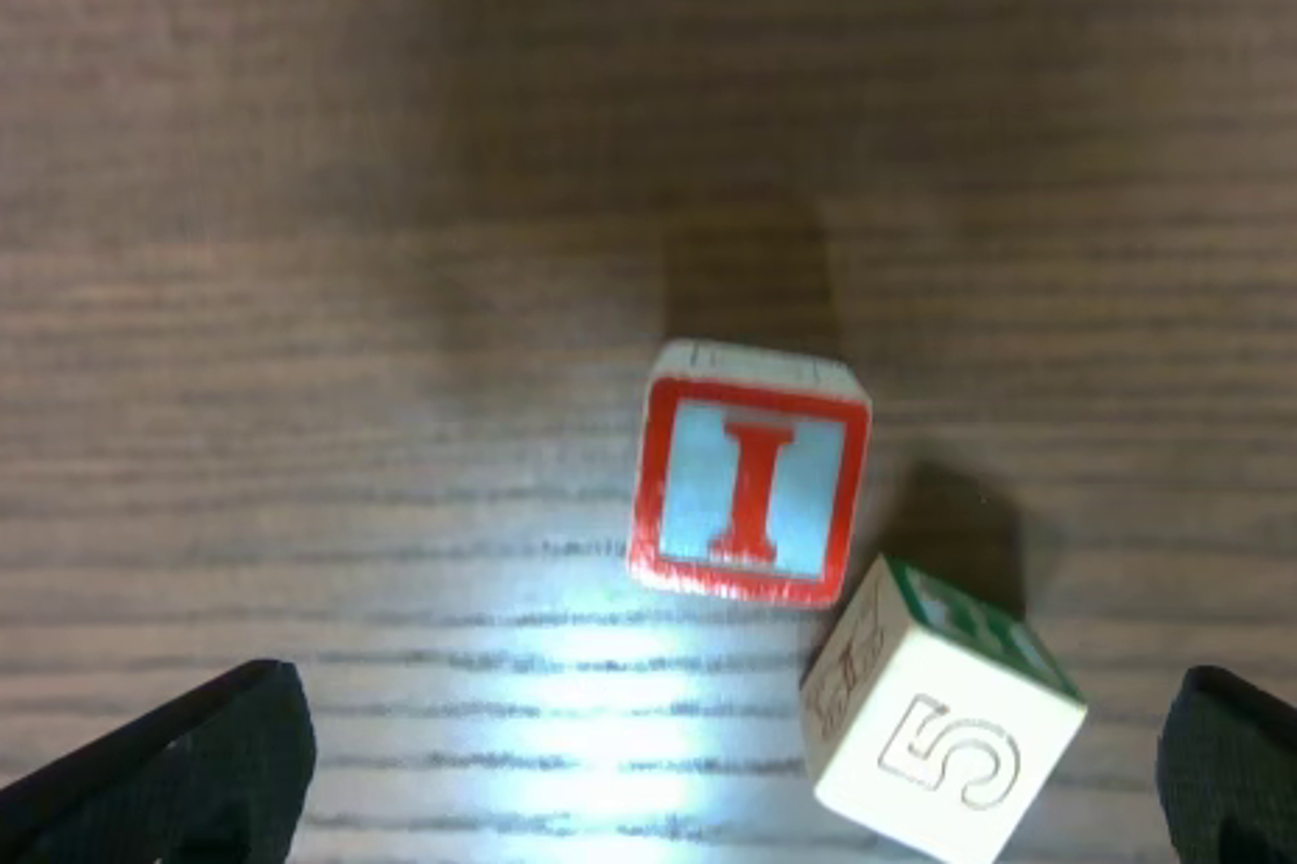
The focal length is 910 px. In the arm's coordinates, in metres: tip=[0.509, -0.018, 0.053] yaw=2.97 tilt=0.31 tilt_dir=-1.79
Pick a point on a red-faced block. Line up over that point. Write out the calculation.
Red-faced block: at (756, 443)
Where the gripper would land: (717, 601)
Offset right in the picture ≈ 0.005 m
Offset up in the picture ≈ 0.022 m
Picture right, in the arm's axes = (cos(yaw), sin(yaw)) = (cos(2.97), sin(2.97)) = (-0.985, 0.171)
Picture up, in the arm's axes = (-sin(yaw), cos(yaw)) = (-0.171, -0.985)
Move = offset right × picture right + offset up × picture up = 0.005 × (-0.985, 0.171) + 0.022 × (-0.171, -0.985) = (-0.009, -0.021) m
Target = tip + move = (0.509, -0.018) + (-0.009, -0.021) = (0.500, -0.039) m
Length of the move = √((-0.009)² + (-0.021)²) = 0.023 m
Lined up before the move (within 0.02 m)? 0.023 ≥ 0.02, so no
